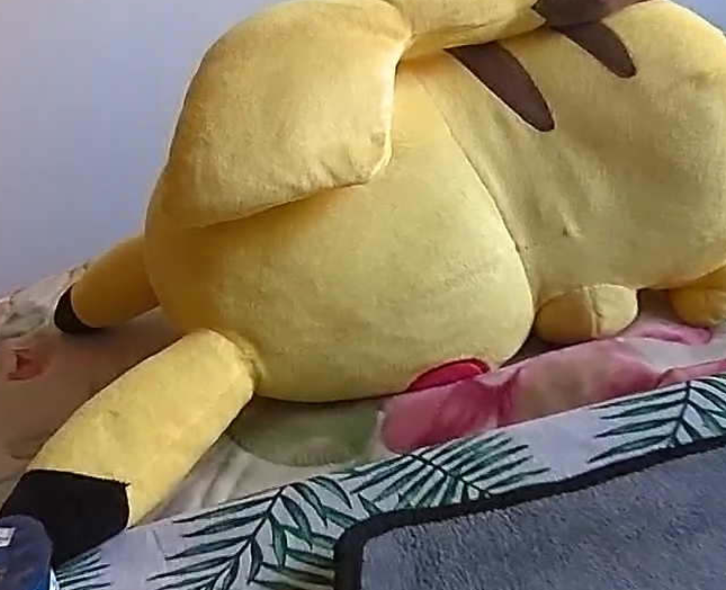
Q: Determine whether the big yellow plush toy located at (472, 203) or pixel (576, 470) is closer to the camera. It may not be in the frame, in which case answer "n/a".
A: pixel (576, 470)
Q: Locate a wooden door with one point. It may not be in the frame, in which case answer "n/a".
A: n/a
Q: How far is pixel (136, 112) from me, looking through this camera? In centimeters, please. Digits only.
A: 144.6
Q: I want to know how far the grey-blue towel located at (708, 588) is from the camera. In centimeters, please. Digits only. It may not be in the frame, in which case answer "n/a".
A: 25.8
